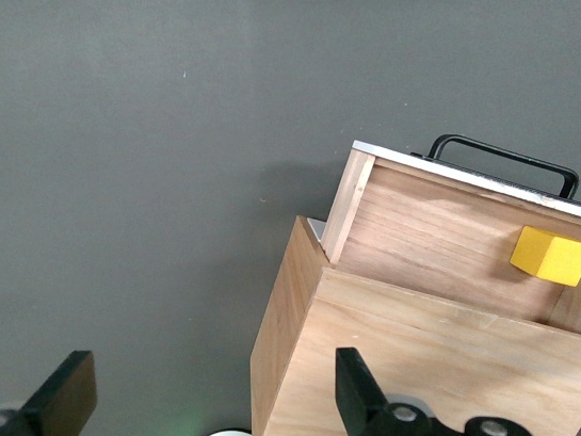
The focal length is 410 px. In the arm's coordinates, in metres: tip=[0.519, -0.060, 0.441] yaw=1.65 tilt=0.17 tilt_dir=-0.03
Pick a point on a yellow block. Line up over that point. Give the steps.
Yellow block: pixel (546, 255)
Going straight down, the gripper lands at: (241, 184)
Error right in the image ≈ 0.334 m
Error up in the image ≈ -0.056 m
Image right, in the arm's axes = (cos(yaw), sin(yaw)) = (cos(1.65), sin(1.65)) = (-0.079, 0.997)
Image up, in the arm's axes = (-sin(yaw), cos(yaw)) = (-0.997, -0.079)
Move = error right × image right + error up × image up = 0.334 × (-0.079, 0.997) + (-0.056) × (-0.997, -0.079) = (0.029, 0.337) m
Target = tip + move = (0.519, -0.060) + (0.029, 0.337) = (0.548, 0.277) m
Distance to move = √(0.029² + 0.337²) = 0.338 m
Lined up before moving (within 0.02 m)? 0.338 ≥ 0.02, so no
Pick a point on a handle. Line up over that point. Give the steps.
Handle: pixel (482, 146)
Going straight down, the gripper lands at: (241, 184)
Error right in the image ≈ 0.262 m
Error up in the image ≈ 0.060 m
Image right, in the arm's axes = (cos(yaw), sin(yaw)) = (cos(1.65), sin(1.65)) = (-0.079, 0.997)
Image up, in the arm's axes = (-sin(yaw), cos(yaw)) = (-0.997, -0.079)
Move = error right × image right + error up × image up = 0.262 × (-0.079, 0.997) + 0.060 × (-0.997, -0.079) = (-0.081, 0.256) m
Target = tip + move = (0.519, -0.060) + (-0.081, 0.256) = (0.438, 0.196) m
Distance to move = √((-0.081)² + 0.256²) = 0.269 m
Lined up before moving (within 0.02 m)? 0.269 ≥ 0.02, so no
